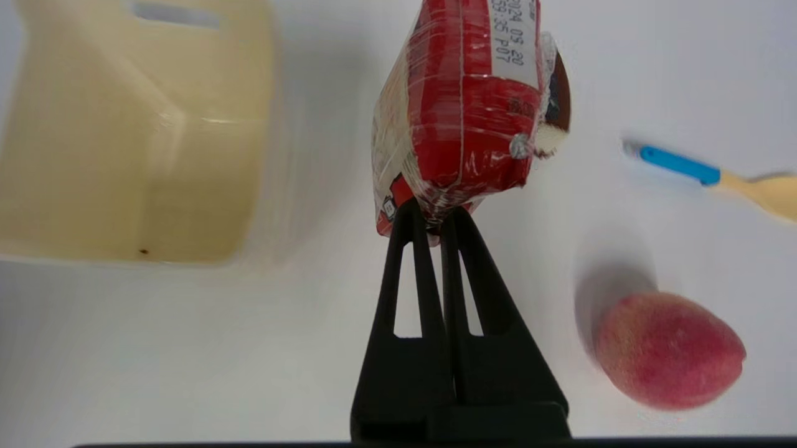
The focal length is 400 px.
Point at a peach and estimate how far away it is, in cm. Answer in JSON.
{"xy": [670, 353], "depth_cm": 23.6}
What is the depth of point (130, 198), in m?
0.241
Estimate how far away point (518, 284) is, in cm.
29.3
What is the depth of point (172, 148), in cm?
26.6
